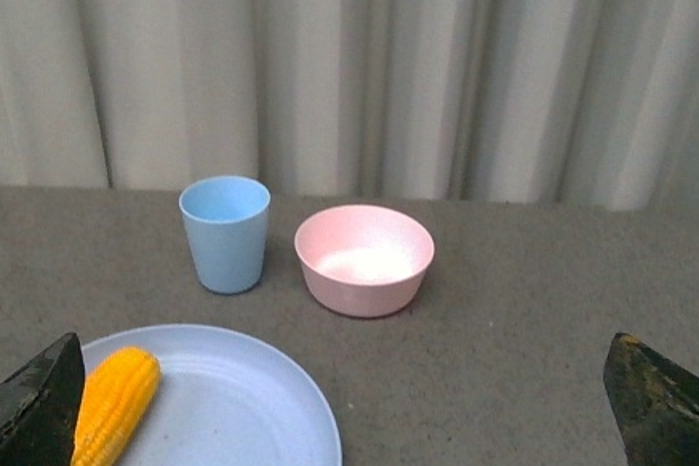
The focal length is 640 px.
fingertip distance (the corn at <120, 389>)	34.2 cm
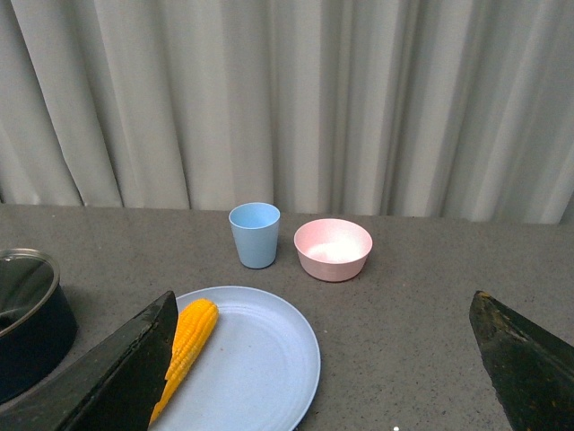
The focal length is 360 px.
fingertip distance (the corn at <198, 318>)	34.7 cm
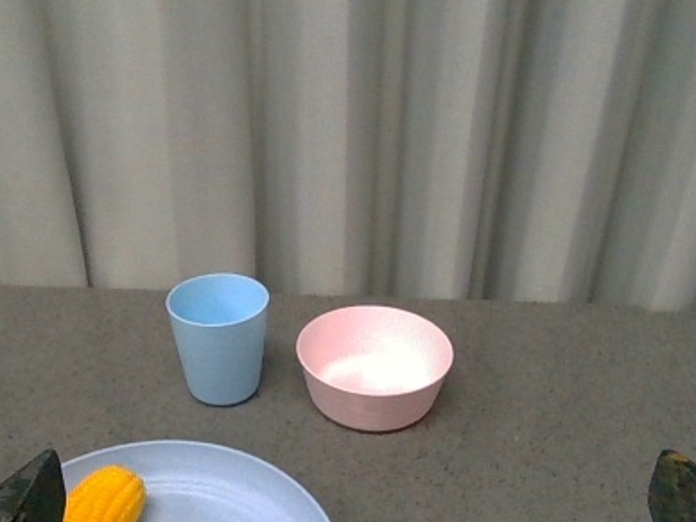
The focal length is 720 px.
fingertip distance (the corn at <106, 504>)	34.7 cm
